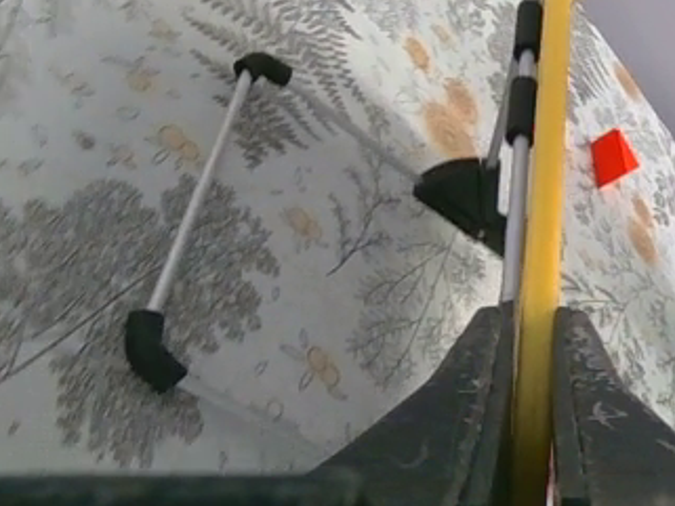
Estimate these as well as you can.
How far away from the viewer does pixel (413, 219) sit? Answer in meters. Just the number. 0.435
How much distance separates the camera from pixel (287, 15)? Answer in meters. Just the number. 0.437
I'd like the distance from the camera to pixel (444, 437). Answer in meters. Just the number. 0.089
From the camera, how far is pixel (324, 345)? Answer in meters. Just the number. 0.353
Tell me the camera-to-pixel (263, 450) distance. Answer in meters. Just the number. 0.310
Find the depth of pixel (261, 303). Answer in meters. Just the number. 0.340
